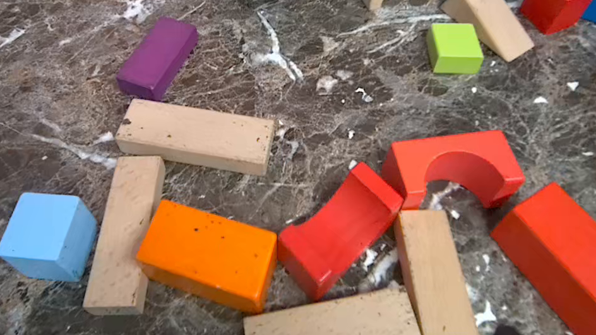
Is the purple brick at pixel column 149, row 70 closer to the left or right edge of the photo?
Left.
To find the orange block at pixel column 208, row 255 in the image after spotting the blue cube at pixel column 48, row 239, should I look left or right?
Right.
Suppose the blue cube at pixel column 48, row 239 leans over sideways onto the orange block at pixel column 208, row 255. Which side of the blue cube at pixel column 48, row 239 should be propped, right or left, camera's view?
Right.
To tow the purple brick at pixel column 149, row 70 toward the nearer side edge of the picture, do you pull it left?
Yes.
